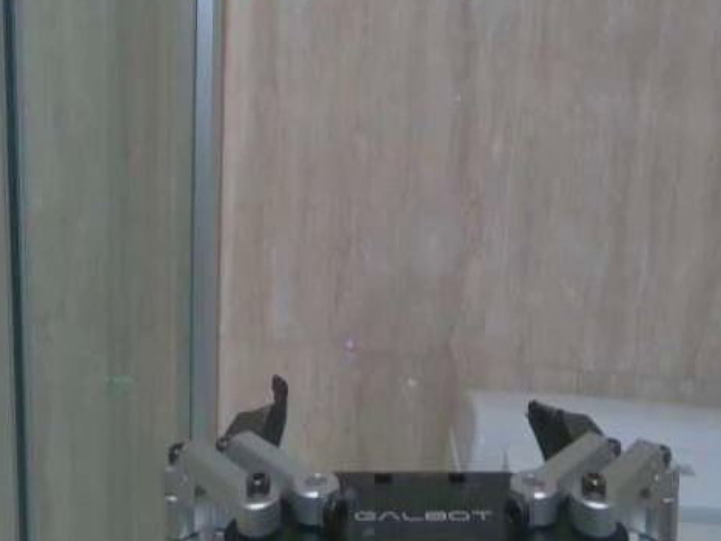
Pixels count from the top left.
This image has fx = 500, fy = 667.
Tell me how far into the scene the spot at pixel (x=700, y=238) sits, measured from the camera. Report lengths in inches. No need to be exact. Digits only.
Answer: 28
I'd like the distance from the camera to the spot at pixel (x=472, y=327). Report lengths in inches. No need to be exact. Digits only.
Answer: 28
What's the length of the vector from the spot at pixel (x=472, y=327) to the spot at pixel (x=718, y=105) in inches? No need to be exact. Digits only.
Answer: 17
